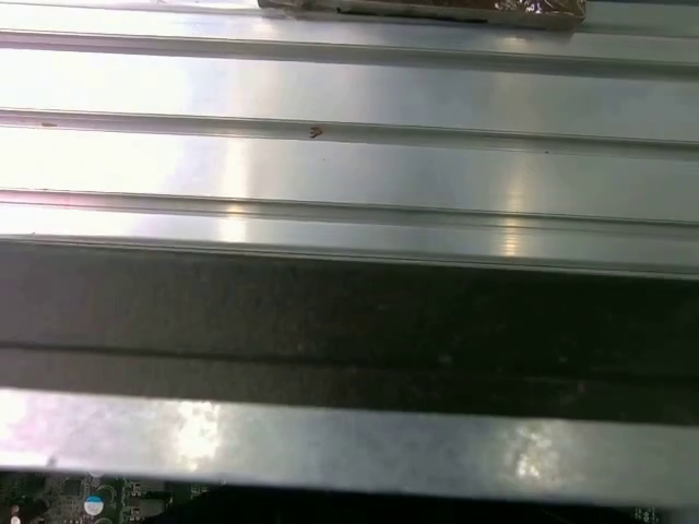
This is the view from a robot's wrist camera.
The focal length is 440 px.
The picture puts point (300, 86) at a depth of 21.4 cm.
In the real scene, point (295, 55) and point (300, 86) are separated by 1.7 cm, point to point.
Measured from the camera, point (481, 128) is 21.3 cm away.
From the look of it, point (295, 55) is 21.5 cm from the camera.
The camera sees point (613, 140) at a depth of 21.2 cm.
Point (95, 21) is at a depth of 21.5 cm.
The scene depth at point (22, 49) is 21.4 cm.
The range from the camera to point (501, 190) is 21.4 cm.
